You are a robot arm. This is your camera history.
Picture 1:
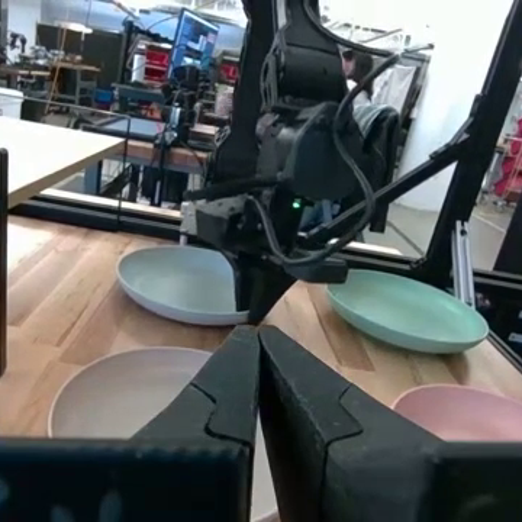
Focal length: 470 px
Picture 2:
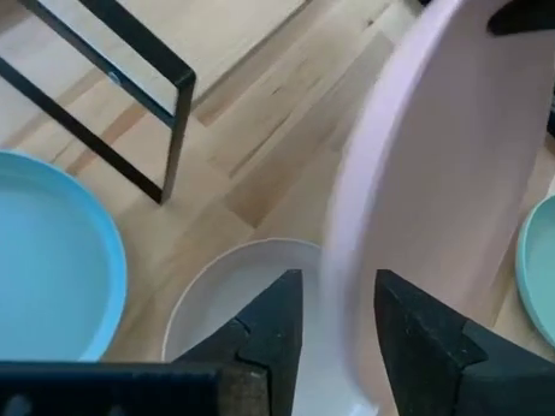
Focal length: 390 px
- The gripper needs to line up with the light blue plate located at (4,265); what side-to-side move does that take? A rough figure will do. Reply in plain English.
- It comes to 22 cm left.
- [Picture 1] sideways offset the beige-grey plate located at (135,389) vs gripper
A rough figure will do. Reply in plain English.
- About 8 cm left.
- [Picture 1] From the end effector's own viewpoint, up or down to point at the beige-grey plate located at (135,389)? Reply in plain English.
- Down in the wrist-cam view.
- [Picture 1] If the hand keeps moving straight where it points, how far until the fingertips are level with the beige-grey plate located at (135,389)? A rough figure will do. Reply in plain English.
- About 24 cm along the axis.
